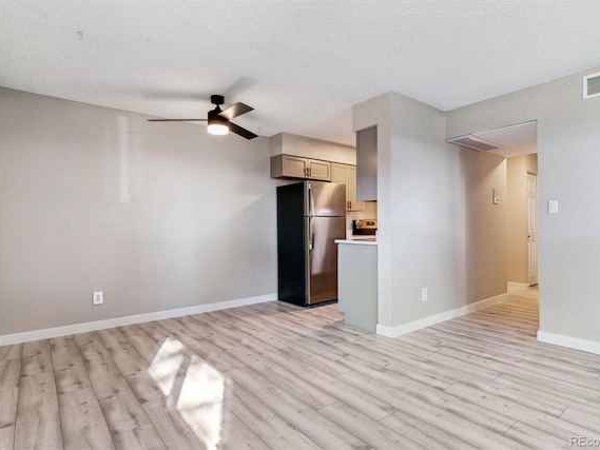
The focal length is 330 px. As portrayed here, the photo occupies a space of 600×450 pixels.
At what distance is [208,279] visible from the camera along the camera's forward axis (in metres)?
4.47

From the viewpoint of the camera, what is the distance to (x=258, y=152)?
498 centimetres

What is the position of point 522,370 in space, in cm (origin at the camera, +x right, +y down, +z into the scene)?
(168, 110, 252)

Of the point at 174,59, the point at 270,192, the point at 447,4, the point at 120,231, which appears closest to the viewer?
the point at 447,4

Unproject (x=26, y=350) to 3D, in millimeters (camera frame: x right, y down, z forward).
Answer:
(-2483, 1141, 3045)

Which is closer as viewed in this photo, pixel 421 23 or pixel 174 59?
pixel 421 23

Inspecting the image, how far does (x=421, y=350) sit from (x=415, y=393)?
0.83m

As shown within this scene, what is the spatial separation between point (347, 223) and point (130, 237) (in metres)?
3.36

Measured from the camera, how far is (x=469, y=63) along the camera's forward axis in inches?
110

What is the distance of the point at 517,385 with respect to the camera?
2.29m

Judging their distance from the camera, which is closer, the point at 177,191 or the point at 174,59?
the point at 174,59

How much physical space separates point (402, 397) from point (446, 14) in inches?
97.2

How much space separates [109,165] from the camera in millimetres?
3741

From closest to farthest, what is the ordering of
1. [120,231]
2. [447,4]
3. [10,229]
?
[447,4]
[10,229]
[120,231]

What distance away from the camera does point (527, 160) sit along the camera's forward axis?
578cm

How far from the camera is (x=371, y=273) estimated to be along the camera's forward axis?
3.53 m

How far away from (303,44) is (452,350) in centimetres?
283

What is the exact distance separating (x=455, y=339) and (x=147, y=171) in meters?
3.83

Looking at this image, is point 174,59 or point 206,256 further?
point 206,256

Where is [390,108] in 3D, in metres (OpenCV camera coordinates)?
(0.91, -1.18, 3.36)

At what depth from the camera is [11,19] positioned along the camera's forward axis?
216 cm

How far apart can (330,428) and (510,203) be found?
5573 millimetres

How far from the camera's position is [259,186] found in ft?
16.4
